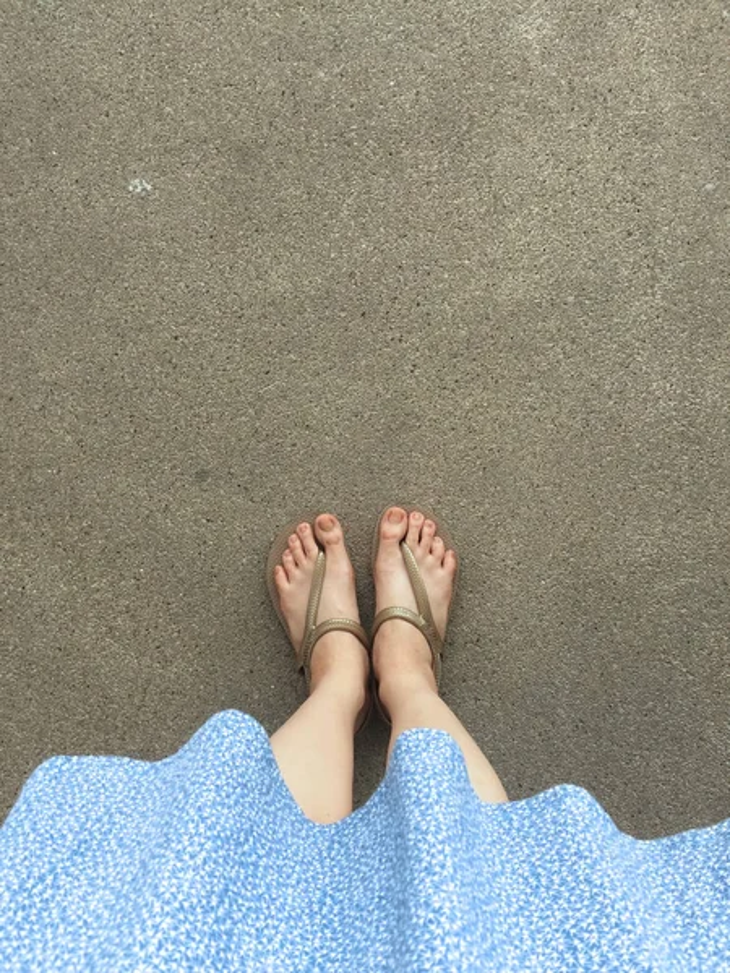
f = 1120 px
I need the length of the flip flop sandal near (312, 605). [centimetres] No need to be exact. Reply in plain English.
The physical length of the flip flop sandal near (312, 605) comes to roughly 23 centimeters.
Would the sandal near (420, 600) go between two walls 4 centimeters apart?
No.
From end to end, how long is the sandal near (420, 600)? [centimetres] No need to be exact. Reply in plain English.
The length of the sandal near (420, 600) is about 23 centimeters.
